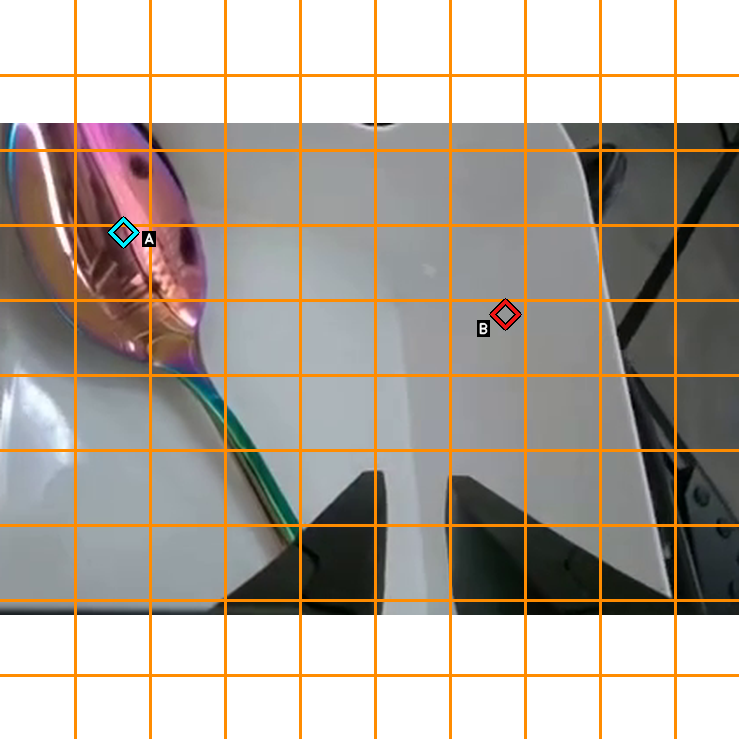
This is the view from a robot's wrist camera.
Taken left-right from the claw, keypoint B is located 3 cm to the right.
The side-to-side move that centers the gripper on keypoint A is 7 cm to the left.
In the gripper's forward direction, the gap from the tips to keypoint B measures 7 cm.
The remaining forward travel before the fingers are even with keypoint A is 4 cm.
